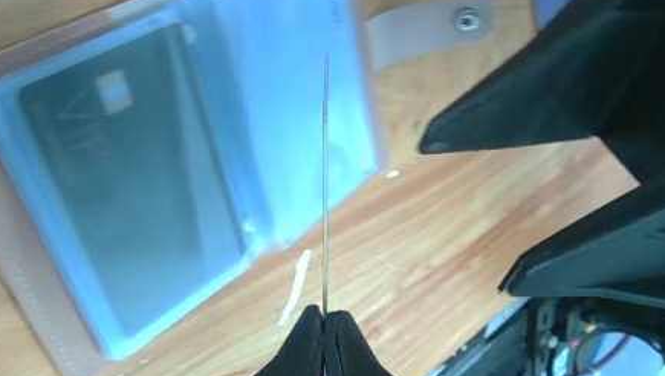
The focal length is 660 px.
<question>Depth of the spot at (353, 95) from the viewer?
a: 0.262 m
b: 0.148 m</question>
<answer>a: 0.262 m</answer>
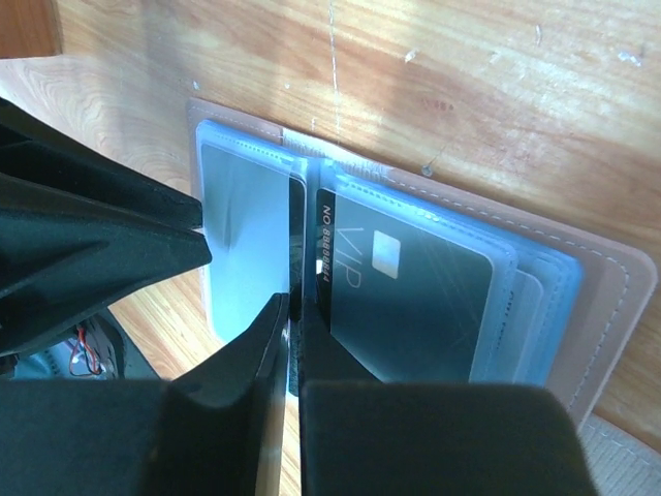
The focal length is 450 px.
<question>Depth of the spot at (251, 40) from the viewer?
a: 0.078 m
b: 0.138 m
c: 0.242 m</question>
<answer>b: 0.138 m</answer>
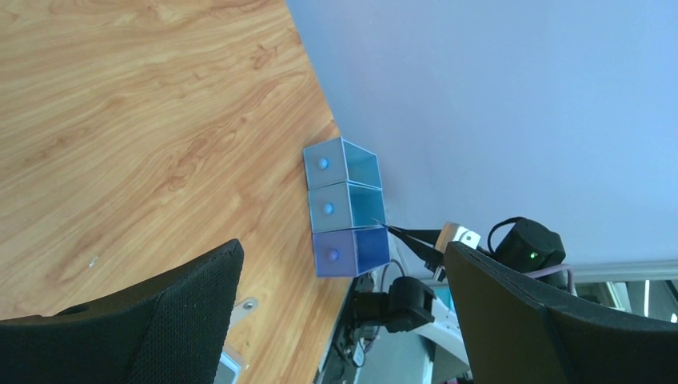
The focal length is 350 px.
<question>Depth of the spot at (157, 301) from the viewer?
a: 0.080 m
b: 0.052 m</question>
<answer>a: 0.080 m</answer>
